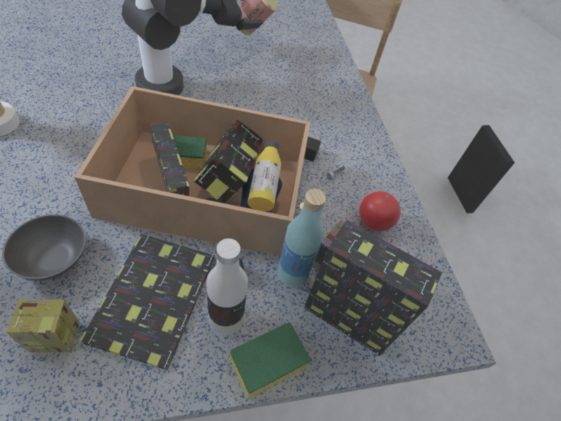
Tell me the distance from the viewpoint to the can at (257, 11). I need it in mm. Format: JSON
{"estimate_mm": 1060}

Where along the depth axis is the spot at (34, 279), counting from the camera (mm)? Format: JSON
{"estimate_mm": 668}

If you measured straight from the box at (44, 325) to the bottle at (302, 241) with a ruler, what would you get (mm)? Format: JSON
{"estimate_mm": 391}

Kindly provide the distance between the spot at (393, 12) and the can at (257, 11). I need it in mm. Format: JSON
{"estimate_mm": 953}

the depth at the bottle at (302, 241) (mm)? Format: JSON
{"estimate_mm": 646}

